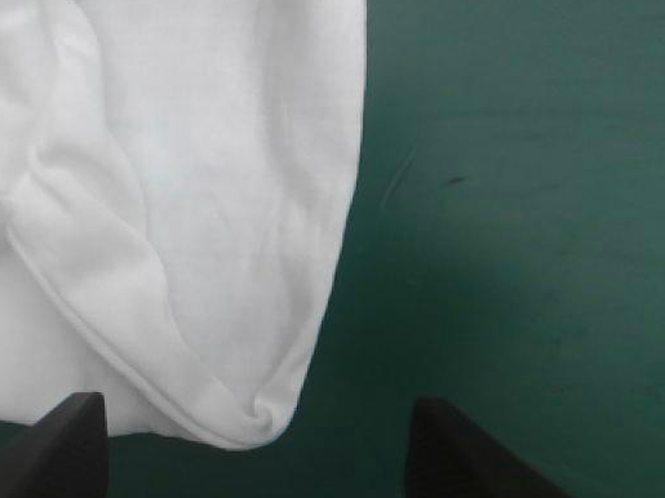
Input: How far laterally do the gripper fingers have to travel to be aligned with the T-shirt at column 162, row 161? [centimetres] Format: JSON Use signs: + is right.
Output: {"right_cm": -2.2}
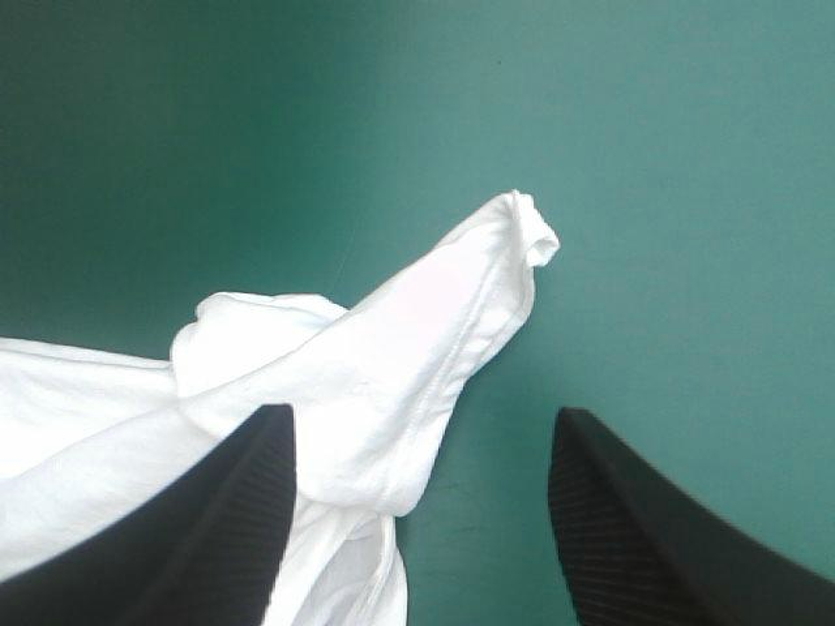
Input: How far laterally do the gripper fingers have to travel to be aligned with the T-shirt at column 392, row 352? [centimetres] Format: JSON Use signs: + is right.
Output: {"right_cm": -1.3}
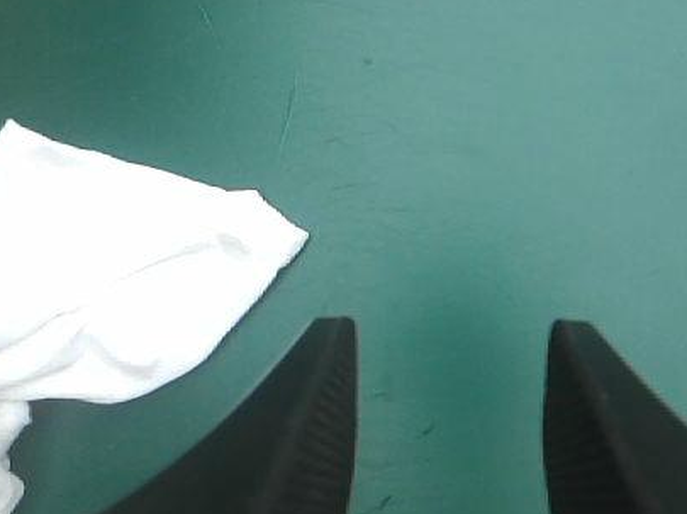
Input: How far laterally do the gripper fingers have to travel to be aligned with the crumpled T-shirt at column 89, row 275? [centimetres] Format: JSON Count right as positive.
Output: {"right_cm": -14.7}
